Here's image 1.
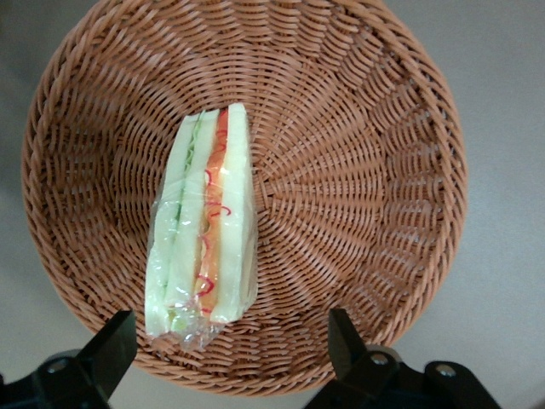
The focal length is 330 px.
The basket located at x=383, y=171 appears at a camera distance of 9.8 in.
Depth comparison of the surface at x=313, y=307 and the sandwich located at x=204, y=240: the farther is the surface at x=313, y=307.
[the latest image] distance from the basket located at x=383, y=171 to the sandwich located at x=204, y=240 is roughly 5.8 in
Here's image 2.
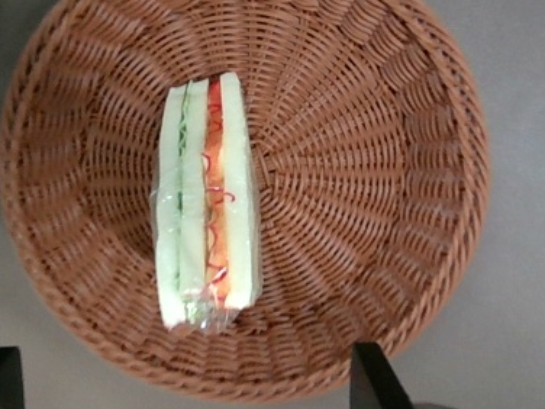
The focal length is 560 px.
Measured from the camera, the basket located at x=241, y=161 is 12.2 in away.
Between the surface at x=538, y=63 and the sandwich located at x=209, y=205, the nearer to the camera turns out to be the sandwich located at x=209, y=205.
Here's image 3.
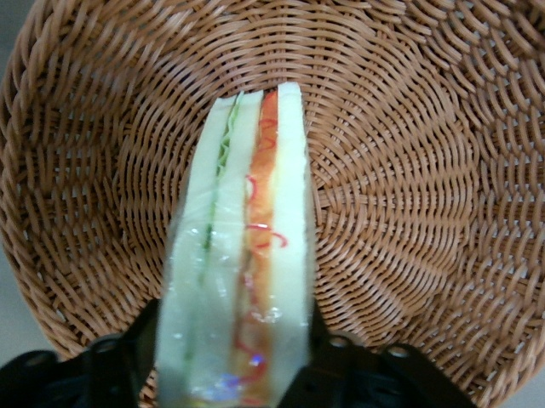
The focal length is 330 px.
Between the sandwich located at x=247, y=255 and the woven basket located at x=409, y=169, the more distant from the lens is the woven basket.
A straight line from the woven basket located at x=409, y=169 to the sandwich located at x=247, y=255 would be 4.6 in long.
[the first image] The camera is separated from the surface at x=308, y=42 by 8.9 in.
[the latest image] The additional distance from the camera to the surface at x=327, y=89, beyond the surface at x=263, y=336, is 2.9 in.
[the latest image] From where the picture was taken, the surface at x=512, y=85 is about 6.1 in away.
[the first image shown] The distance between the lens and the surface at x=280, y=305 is 10.8 in.
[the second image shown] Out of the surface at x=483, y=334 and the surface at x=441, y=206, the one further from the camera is the surface at x=483, y=334.
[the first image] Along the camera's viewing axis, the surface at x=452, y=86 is 9.9 in out.
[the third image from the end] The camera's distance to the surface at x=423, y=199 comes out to 8.9 in.
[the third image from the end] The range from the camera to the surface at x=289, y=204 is 9.9 in.
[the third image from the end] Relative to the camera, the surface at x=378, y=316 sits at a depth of 9.4 in.
